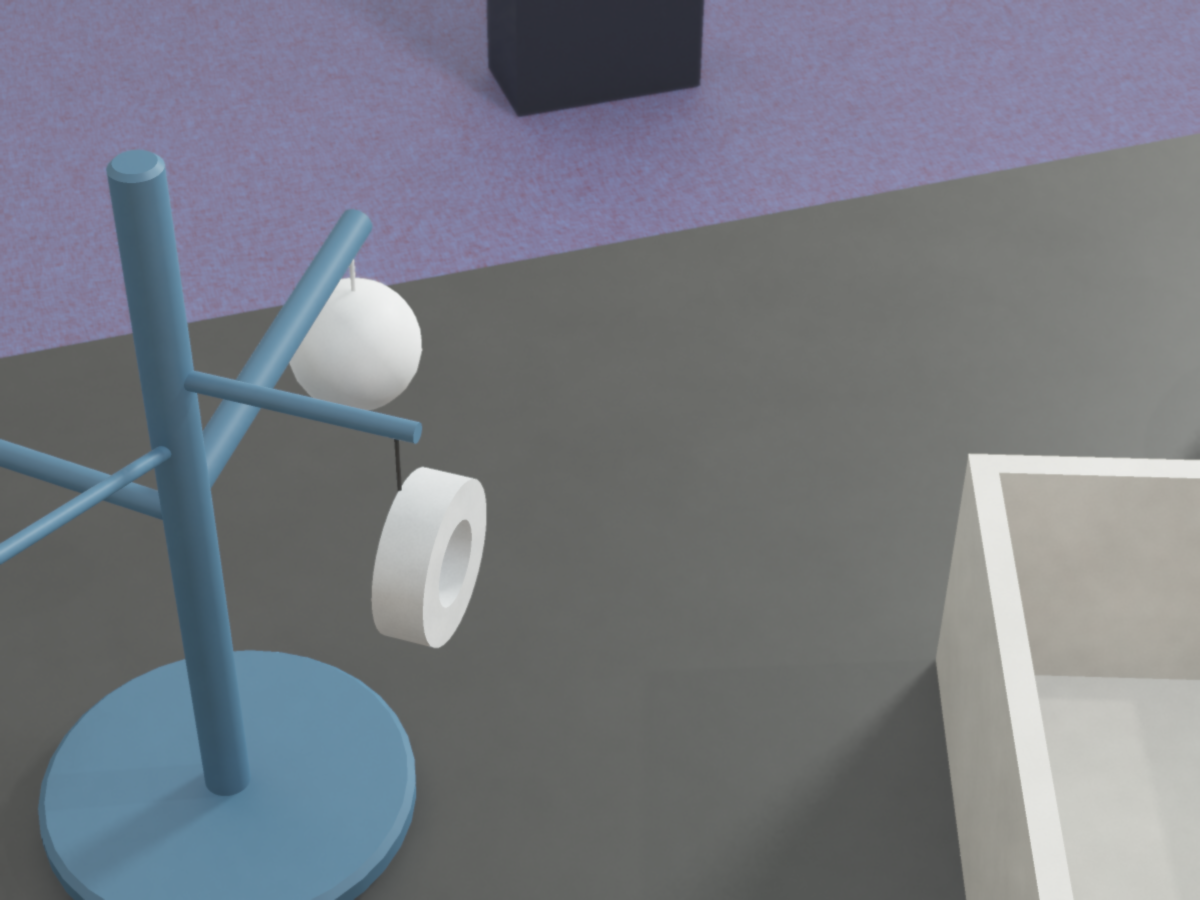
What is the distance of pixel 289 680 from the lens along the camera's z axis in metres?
0.919

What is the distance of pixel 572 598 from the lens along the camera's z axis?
980mm

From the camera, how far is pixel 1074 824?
0.877 m

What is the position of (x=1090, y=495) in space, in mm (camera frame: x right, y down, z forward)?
(201, 19, 873)

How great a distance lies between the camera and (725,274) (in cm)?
117.9

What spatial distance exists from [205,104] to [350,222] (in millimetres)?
2235

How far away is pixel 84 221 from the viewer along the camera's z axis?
109.66 inches

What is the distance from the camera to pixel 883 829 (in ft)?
2.878

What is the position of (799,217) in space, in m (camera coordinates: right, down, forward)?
(0.115, -0.134, 1.224)

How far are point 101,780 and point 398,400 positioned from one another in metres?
0.288

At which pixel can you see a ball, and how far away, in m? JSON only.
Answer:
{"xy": [359, 347], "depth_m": 0.877}

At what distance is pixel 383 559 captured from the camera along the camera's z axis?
727mm

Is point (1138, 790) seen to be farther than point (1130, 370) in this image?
No

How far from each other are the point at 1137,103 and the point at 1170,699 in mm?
2261

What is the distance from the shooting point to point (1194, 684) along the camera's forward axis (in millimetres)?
938

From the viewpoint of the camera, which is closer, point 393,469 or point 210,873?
point 210,873

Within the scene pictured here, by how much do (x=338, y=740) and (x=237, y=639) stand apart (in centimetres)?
9.1

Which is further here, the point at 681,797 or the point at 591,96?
the point at 591,96
